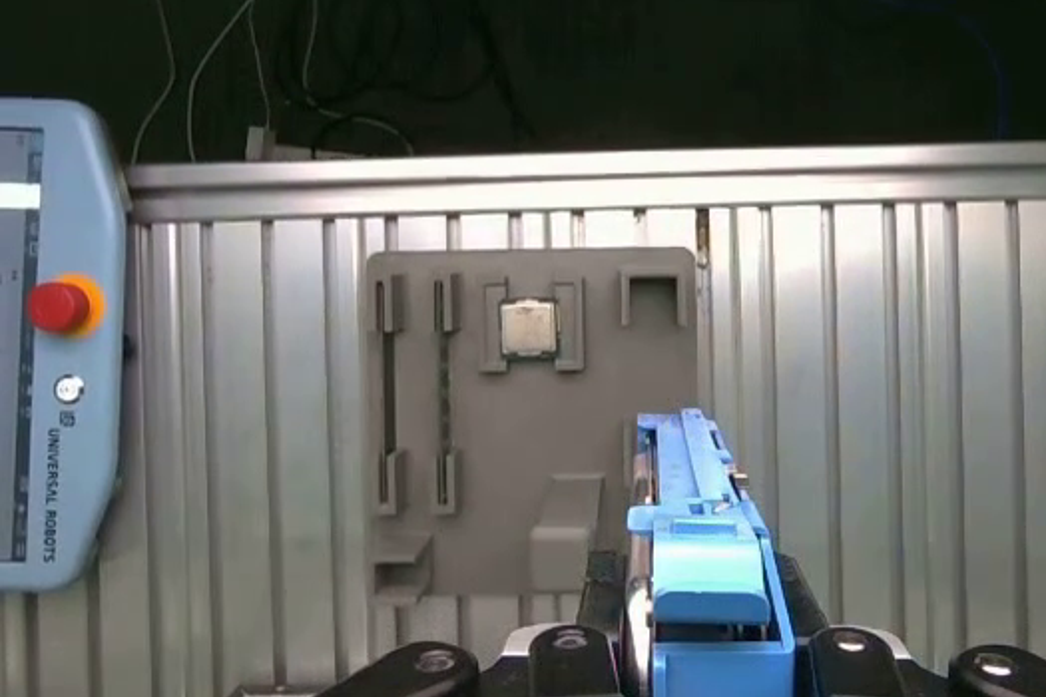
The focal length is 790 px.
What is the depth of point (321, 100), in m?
1.337
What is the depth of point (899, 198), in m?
0.506
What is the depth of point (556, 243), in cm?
50.4
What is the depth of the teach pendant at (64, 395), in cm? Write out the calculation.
True span ≈ 29.1 cm
Opposite edges: (64, 100), (64, 584)
Span in pixels = 584 - 100 = 484 px
Distance = focal length · true span / span in pixels = 790 · 29.1 / 484 = 47.5 cm
